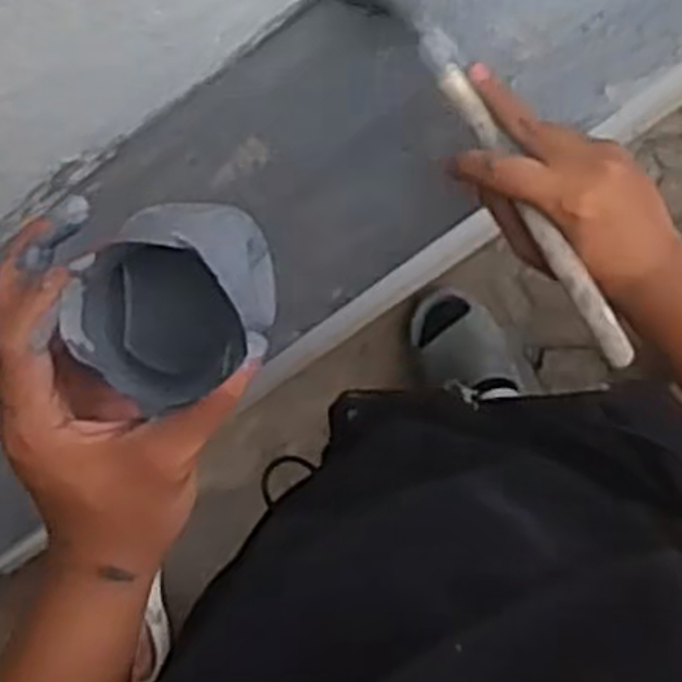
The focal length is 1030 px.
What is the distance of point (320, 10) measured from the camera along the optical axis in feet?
2.019

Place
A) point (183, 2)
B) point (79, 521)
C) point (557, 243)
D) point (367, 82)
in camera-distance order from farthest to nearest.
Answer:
point (367, 82), point (557, 243), point (183, 2), point (79, 521)

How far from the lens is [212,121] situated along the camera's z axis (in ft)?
2.106

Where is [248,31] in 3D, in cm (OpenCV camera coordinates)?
(-5.2, -17.4, 57.3)

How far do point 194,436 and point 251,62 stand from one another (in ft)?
0.947

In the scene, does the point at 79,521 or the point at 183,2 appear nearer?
the point at 79,521

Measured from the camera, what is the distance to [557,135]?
53.8cm

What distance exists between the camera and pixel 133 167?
0.654 meters

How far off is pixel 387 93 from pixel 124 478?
1.067 ft

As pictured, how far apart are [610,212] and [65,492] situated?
0.963ft

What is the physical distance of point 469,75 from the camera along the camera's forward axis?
555 millimetres

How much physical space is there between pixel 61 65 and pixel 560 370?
1.062 metres

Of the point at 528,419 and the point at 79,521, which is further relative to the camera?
the point at 528,419

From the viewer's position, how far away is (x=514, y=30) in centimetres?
61.9

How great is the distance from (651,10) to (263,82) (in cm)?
24.2

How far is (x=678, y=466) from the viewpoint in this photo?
2.136ft

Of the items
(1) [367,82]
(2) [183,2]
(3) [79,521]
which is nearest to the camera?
(3) [79,521]

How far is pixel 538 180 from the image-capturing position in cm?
52.1

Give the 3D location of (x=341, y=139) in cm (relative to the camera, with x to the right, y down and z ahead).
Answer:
(0.0, -12.8, 65.1)

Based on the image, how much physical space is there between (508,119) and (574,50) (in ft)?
0.354

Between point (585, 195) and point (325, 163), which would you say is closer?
point (585, 195)

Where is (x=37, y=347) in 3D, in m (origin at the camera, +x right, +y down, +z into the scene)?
(-0.112, 0.002, 0.394)

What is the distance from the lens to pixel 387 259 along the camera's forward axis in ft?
2.224
